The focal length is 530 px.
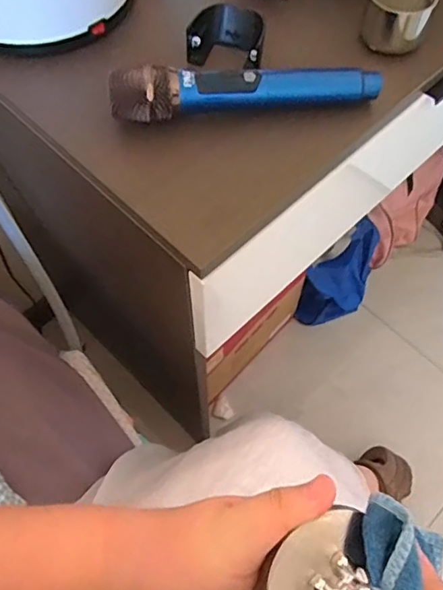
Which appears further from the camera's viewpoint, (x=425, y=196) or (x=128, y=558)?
(x=425, y=196)

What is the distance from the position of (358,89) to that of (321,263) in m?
0.65

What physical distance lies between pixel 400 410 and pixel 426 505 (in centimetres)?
21.0

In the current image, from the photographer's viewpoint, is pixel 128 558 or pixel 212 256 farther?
pixel 212 256

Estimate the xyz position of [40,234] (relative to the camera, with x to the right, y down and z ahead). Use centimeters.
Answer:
(-28.4, -9.6, 84.0)

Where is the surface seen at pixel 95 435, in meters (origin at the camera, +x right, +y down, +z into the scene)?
(-0.160, 0.179, 0.670)

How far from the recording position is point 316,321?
124.7 cm

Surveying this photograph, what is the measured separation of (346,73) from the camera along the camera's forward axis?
19.76 inches

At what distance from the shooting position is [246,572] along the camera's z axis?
212 millimetres

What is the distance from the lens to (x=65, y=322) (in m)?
0.82

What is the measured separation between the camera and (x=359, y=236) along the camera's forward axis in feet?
3.77

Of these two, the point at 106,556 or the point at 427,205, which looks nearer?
the point at 106,556

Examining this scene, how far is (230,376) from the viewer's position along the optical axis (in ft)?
3.73

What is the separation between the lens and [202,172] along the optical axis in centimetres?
49.4

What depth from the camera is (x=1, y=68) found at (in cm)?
57.7

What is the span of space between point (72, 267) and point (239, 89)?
49.1 cm

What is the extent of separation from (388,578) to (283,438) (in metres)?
0.41

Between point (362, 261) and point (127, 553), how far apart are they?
3.343 feet

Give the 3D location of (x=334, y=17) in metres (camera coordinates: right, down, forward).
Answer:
(0.123, -0.301, 0.590)

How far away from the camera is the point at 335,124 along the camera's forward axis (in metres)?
0.52

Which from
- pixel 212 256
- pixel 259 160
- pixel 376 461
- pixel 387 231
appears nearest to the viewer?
pixel 212 256

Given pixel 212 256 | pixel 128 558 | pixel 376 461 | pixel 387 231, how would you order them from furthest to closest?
pixel 387 231, pixel 376 461, pixel 212 256, pixel 128 558

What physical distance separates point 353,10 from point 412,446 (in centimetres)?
90.9
